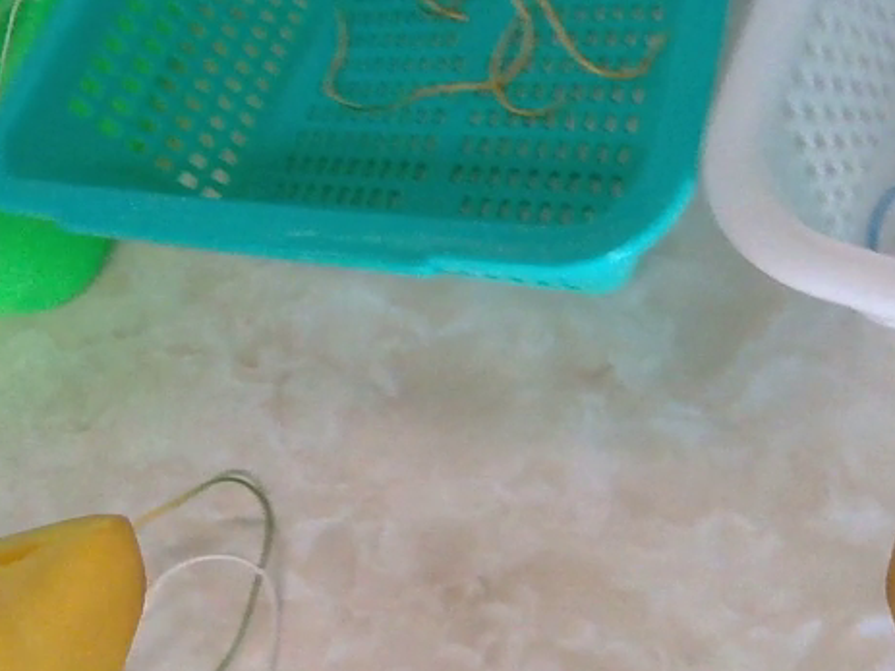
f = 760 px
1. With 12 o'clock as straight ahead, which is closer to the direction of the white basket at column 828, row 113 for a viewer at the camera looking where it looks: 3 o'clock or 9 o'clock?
3 o'clock
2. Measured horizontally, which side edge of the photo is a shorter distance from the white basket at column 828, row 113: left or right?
right
